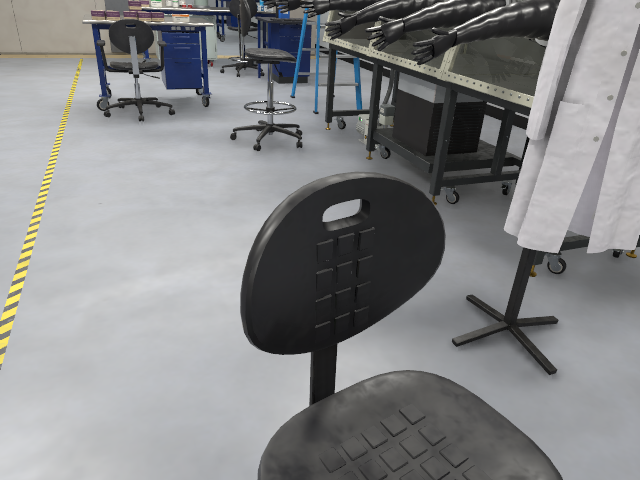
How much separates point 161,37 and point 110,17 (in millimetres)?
506

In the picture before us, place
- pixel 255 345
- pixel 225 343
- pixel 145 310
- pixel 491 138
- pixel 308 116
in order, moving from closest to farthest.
pixel 255 345, pixel 225 343, pixel 145 310, pixel 491 138, pixel 308 116

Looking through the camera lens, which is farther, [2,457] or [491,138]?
[491,138]

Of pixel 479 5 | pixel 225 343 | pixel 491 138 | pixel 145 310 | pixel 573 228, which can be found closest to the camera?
pixel 573 228

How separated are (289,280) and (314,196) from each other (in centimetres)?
12.8

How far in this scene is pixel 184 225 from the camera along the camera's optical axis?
9.470ft

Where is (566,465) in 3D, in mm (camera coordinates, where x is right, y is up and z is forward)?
(770, -705, 1542)

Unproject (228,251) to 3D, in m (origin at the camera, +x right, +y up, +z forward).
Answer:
(-0.489, -0.062, 2.639)

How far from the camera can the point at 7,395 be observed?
167.8 centimetres

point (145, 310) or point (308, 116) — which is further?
point (308, 116)

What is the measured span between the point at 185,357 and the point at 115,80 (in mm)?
5836

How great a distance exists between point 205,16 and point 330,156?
471.3 cm

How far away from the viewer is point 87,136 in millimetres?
4331

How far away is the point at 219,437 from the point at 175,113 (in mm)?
4308

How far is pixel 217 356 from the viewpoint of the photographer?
1.904m

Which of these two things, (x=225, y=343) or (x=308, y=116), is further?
(x=308, y=116)

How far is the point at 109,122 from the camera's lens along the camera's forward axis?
4.768 m

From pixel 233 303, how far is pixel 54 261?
98.1cm

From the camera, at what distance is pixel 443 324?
85.05 inches

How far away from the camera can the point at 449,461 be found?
808mm

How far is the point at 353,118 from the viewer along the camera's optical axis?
5414 mm

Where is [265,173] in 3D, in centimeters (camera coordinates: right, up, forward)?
(-41.2, 50.3, 373.2)

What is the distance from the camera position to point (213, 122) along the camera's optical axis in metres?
4.965
